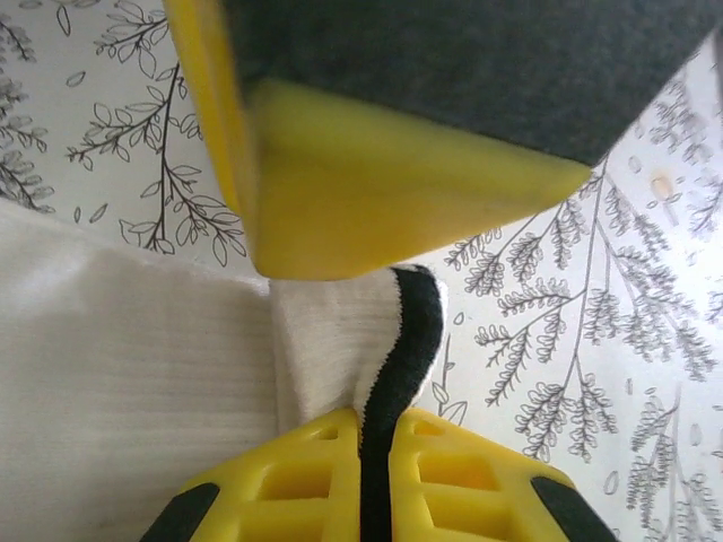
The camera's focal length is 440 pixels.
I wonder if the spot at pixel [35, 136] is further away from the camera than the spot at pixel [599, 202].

No

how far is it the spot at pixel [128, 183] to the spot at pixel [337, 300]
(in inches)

Around 2.5 inches

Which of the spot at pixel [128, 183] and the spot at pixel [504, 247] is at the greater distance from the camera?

The spot at pixel [504, 247]

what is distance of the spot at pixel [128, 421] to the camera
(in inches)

Around 3.5 inches

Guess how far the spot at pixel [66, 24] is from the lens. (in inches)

Around 4.5 inches

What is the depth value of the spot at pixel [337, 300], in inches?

Around 3.6 inches

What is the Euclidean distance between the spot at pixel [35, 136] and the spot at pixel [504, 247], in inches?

Around 5.1 inches

